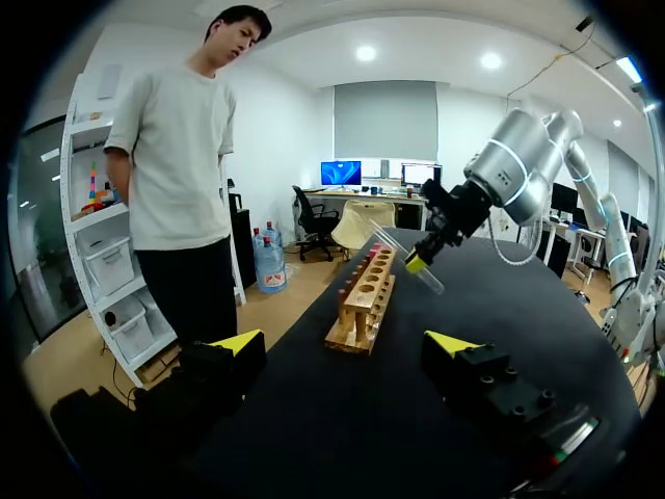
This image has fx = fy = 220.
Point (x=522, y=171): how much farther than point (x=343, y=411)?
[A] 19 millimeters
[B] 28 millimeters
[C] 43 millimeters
C
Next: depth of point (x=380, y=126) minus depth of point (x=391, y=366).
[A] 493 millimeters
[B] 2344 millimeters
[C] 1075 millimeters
B
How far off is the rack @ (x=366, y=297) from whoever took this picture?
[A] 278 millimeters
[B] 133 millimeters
A
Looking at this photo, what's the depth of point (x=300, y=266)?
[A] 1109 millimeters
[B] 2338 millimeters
B
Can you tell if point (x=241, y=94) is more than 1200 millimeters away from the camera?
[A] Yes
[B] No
A
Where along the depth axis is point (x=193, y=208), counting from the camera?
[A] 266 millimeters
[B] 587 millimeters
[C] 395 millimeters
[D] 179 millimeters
C
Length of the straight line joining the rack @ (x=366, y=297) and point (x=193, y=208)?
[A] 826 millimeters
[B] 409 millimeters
B
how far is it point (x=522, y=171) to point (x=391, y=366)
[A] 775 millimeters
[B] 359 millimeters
B
